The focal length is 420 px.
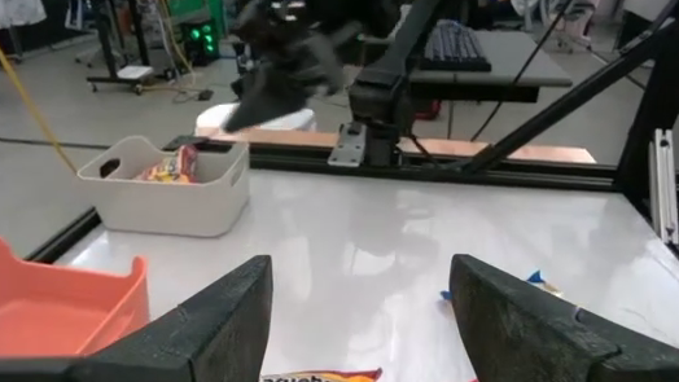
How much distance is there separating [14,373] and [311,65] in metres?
0.388

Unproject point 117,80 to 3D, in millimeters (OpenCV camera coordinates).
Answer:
(-2181, -1081, 4073)

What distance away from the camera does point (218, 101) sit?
3706mm

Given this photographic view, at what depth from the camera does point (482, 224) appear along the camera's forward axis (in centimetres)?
55.1

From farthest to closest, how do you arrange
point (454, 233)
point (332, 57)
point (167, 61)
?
point (167, 61), point (454, 233), point (332, 57)

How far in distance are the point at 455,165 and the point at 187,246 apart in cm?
40.5

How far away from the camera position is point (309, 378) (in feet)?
0.982

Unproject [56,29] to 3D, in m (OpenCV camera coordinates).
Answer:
(-3.695, -2.115, 5.395)

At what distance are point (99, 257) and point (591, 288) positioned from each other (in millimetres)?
563

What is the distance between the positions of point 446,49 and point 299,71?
29.75 inches

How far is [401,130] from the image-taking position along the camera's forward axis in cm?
64.8

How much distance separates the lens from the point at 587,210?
58.0 cm

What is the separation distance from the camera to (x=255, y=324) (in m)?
0.087

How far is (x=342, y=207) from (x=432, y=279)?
0.177m

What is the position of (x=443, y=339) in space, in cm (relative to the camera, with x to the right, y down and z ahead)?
(9.7, 13.8, 38.7)

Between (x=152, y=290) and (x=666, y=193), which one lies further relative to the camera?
(x=666, y=193)

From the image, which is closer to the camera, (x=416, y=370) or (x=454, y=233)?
(x=416, y=370)

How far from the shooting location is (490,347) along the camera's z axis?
86 mm

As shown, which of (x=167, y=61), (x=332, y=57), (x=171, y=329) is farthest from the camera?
(x=167, y=61)

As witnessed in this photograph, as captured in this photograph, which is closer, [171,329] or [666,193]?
[171,329]

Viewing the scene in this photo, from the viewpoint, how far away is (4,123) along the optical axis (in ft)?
10.991

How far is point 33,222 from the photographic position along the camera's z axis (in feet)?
6.876

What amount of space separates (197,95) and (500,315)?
13.513 feet
